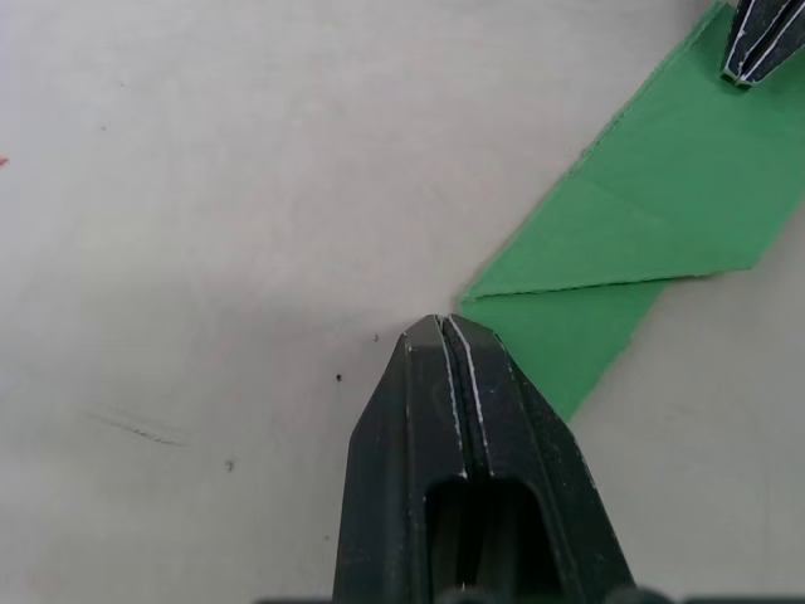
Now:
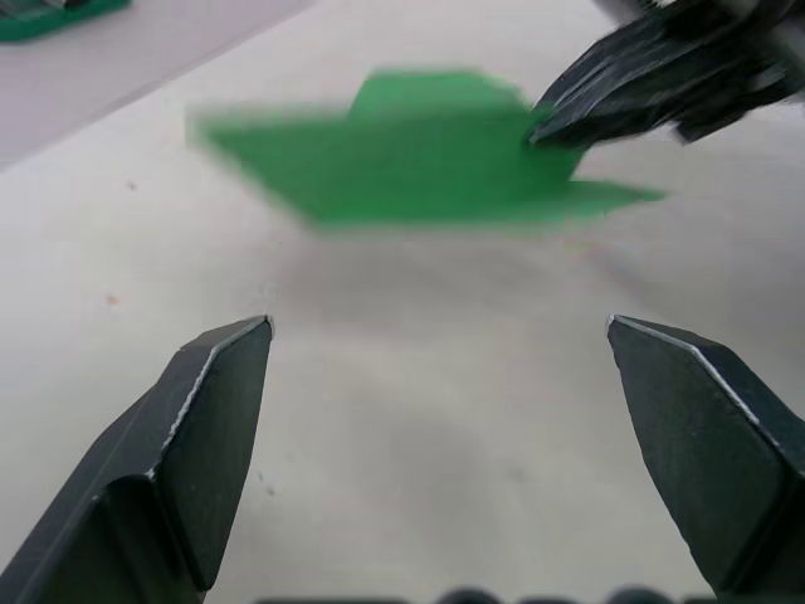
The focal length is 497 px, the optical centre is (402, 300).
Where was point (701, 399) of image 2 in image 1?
on the gripper
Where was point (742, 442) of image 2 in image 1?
on the gripper
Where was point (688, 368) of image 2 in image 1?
on the gripper
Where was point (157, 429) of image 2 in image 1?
on the gripper
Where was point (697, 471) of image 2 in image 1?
on the gripper
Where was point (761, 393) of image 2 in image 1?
on the gripper
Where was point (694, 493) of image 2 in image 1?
on the gripper
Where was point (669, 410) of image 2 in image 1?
on the gripper
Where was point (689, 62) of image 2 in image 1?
out of view
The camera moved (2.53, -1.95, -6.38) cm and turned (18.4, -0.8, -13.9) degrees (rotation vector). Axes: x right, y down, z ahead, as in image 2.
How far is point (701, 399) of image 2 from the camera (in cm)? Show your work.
In image 1: it moves with the camera, so can't triangulate
Estimated depth ≈ 7.2 cm
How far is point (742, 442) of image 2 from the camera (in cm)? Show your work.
In image 1: it moves with the camera, so can't triangulate
Estimated depth ≈ 6.4 cm
